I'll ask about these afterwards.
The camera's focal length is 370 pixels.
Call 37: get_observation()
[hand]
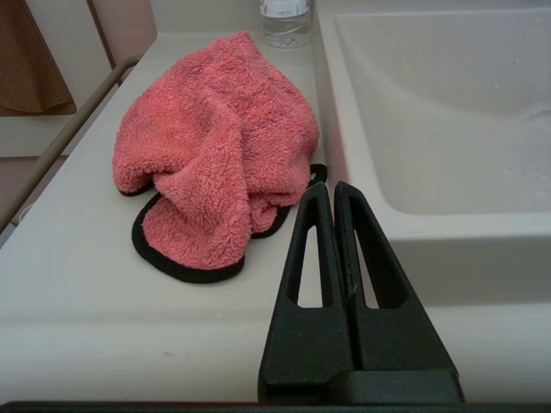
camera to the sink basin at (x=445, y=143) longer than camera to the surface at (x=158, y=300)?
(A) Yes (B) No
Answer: A
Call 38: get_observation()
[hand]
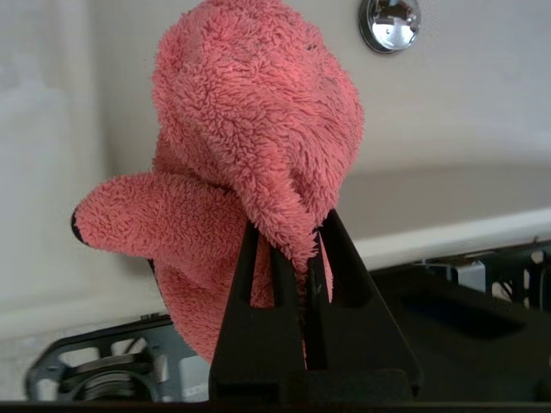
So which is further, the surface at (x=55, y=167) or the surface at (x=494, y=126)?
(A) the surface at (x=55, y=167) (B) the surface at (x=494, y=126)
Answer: B
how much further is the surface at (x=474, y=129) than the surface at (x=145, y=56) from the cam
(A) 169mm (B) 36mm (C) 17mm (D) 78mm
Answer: A
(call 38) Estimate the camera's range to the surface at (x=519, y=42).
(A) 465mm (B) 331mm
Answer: A
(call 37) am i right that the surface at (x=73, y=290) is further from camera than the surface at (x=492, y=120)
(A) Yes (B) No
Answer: B
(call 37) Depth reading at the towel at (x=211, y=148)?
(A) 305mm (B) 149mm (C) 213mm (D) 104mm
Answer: C
